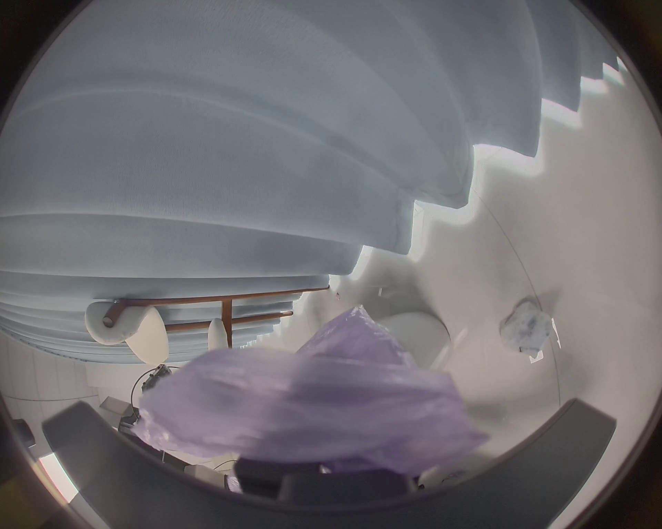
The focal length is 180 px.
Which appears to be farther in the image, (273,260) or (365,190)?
(273,260)

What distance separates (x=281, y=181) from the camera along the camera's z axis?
20.2 centimetres

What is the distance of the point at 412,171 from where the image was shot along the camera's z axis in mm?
259

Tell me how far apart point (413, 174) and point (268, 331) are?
1.076 metres

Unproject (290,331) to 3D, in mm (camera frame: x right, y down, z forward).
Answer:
(-218, 361, 926)

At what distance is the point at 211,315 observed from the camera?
614 mm

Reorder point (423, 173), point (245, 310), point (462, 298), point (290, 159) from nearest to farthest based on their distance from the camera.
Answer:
point (290, 159)
point (423, 173)
point (462, 298)
point (245, 310)

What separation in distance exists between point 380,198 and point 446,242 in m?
0.208

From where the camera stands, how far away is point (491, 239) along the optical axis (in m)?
0.304

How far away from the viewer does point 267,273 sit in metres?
0.388

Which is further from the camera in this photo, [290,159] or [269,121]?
[290,159]

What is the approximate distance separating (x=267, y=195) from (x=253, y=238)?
6.32 inches

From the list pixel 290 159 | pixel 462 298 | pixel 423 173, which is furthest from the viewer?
pixel 462 298

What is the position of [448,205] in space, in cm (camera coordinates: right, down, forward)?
(25.4, -12.9, 33.0)

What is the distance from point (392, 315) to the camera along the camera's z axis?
491mm

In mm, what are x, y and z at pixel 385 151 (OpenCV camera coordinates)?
(79, -161, 222)

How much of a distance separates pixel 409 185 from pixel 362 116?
0.676ft

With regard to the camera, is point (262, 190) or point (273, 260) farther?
point (273, 260)

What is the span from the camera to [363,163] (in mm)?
270

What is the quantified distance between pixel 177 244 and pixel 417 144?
0.393 metres

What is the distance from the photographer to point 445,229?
38.5 cm

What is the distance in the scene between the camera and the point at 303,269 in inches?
17.36

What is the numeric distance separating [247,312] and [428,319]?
68.9 cm
